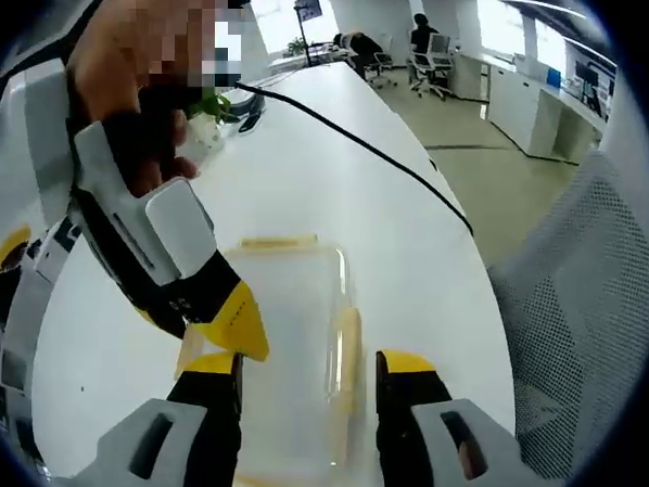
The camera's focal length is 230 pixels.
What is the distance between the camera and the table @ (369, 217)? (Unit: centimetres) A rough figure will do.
about 26 cm
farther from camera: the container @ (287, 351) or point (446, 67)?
point (446, 67)
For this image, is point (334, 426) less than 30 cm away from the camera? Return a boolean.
true
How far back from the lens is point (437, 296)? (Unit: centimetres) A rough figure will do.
about 19 cm
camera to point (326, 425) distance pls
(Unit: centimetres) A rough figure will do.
about 14 cm
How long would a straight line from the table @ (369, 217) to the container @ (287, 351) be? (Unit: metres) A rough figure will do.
about 0.17 m
